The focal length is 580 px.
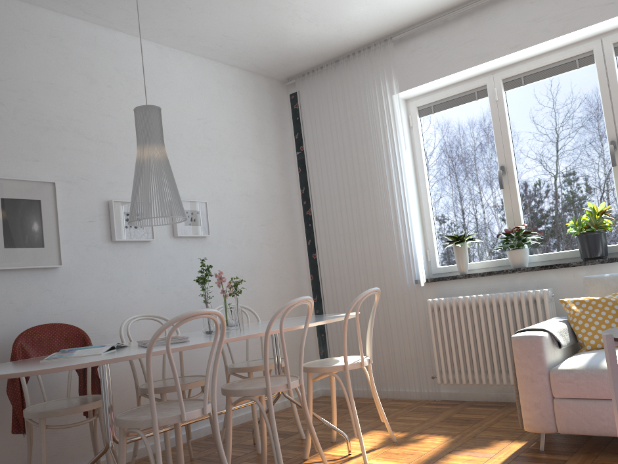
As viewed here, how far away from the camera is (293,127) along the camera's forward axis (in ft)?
17.9

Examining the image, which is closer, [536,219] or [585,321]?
[585,321]

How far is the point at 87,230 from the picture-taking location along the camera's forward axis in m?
3.69

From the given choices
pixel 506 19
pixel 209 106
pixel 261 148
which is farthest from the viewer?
pixel 261 148

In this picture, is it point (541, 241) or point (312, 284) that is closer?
point (541, 241)

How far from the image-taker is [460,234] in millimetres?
4675

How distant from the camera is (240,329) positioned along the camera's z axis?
10.1 ft

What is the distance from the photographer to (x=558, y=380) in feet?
9.38

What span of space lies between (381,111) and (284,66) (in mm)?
996

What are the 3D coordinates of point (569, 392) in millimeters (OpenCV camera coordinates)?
(1260, 775, 2827)

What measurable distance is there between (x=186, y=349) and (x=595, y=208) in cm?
286

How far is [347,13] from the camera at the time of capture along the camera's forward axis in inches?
168

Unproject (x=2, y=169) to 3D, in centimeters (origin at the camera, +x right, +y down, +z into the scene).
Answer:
(-176, -36, 334)

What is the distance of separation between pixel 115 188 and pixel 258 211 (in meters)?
1.37

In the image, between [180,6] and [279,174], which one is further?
[279,174]

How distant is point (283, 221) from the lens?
5178mm

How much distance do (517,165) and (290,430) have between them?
2553 millimetres

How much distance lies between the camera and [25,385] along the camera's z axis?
2.97 metres

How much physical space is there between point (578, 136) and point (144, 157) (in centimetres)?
300

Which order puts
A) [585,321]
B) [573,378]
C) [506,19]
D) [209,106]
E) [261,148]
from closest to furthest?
[573,378]
[585,321]
[506,19]
[209,106]
[261,148]

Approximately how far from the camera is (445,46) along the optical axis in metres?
4.49

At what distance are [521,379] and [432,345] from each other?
1.49 m

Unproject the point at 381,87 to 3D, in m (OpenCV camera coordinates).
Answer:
(0.59, -1.16, 4.74)
